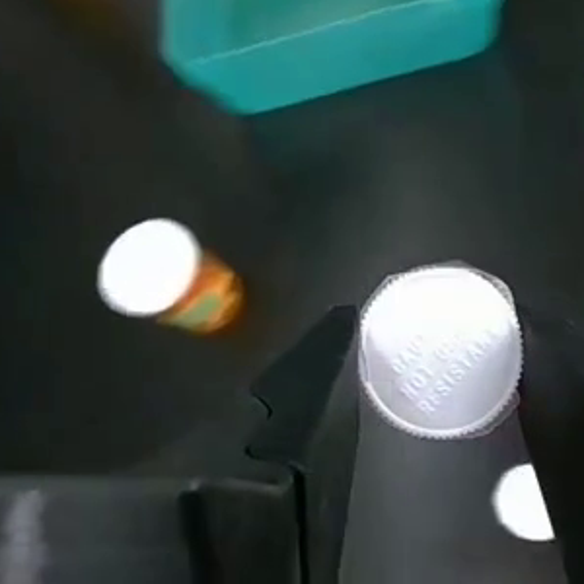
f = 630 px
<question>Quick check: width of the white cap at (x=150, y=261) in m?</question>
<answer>Roughly 0.05 meters.</answer>
